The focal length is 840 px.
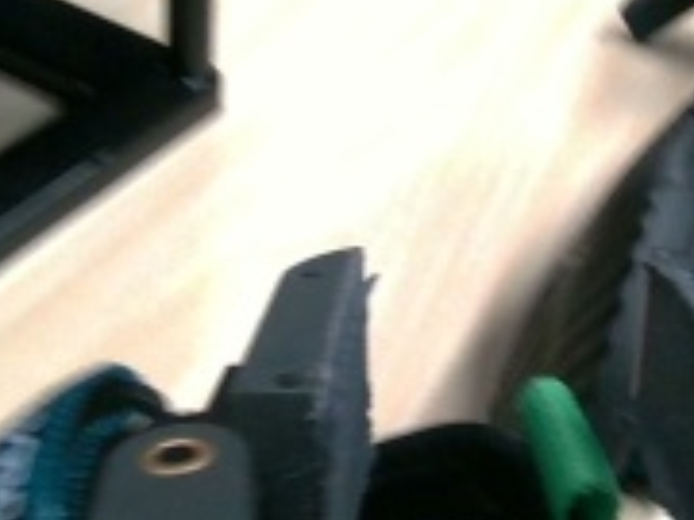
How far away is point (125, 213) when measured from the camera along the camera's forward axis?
0.271 meters

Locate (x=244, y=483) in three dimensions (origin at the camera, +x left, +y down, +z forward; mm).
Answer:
(8, 18, 68)

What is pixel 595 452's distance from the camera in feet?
0.293

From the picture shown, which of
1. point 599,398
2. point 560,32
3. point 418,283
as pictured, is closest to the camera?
point 599,398

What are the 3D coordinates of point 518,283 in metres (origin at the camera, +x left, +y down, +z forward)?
(-0.057, 0.008, 0.273)

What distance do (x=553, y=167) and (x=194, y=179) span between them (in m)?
0.137

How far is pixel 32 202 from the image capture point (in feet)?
0.832

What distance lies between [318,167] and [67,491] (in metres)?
0.211

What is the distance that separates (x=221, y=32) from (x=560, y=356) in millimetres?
239

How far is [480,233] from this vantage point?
0.949 ft

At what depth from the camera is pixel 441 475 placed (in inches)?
4.73

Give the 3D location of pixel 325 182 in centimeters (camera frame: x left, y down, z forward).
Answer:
(0.7, -2.7, 29.7)

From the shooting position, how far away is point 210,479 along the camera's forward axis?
6.8cm

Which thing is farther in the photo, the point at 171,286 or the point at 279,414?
the point at 171,286

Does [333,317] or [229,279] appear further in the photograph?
[229,279]

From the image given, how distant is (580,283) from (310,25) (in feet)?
0.768

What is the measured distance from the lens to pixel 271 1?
38.7cm

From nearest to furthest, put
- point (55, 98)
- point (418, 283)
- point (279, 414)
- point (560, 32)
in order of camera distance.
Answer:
point (279, 414) → point (418, 283) → point (55, 98) → point (560, 32)

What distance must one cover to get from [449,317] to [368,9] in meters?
0.196

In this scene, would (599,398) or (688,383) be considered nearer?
(688,383)

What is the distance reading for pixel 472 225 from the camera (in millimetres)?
291

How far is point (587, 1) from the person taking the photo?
0.442 meters
